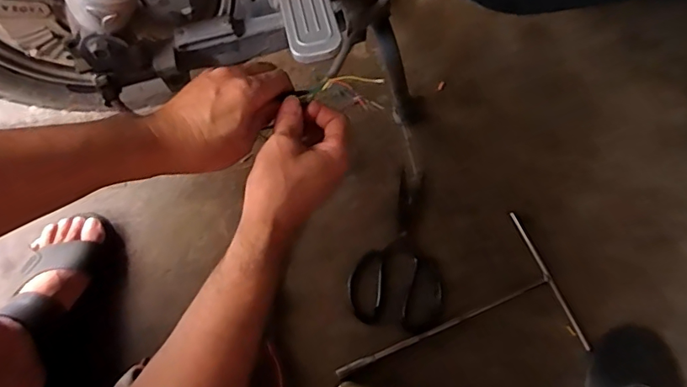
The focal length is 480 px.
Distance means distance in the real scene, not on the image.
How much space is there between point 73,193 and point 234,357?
0.16 m

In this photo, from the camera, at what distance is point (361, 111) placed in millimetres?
717

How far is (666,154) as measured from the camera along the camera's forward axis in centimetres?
69.3

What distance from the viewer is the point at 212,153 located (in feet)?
1.25

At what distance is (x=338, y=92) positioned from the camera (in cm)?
72.4

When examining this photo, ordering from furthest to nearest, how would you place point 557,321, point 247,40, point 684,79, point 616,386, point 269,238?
point 684,79
point 557,321
point 616,386
point 247,40
point 269,238

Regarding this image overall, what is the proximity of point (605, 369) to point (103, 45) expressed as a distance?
0.64 meters

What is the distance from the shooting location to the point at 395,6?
770 mm

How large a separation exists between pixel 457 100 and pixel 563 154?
17.1 centimetres

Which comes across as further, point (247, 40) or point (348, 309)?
point (348, 309)

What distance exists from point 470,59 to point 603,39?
214mm

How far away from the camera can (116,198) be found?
67.7 centimetres

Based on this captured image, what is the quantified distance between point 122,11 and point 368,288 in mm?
422

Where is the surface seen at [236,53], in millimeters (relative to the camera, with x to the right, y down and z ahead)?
(-103, -136, 468)

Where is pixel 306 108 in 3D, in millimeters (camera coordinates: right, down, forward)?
(-32, -73, 415)

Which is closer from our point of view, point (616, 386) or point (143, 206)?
point (616, 386)

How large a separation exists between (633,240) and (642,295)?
0.246 feet

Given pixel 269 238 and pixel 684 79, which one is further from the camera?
pixel 684 79

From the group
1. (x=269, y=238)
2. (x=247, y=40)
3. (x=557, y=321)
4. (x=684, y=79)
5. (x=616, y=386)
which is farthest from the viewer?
(x=684, y=79)

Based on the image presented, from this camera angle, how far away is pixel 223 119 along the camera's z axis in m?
0.37

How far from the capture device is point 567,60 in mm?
751

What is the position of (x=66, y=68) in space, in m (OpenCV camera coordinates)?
(-0.321, -0.145, 0.560)

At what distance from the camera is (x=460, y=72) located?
746 mm
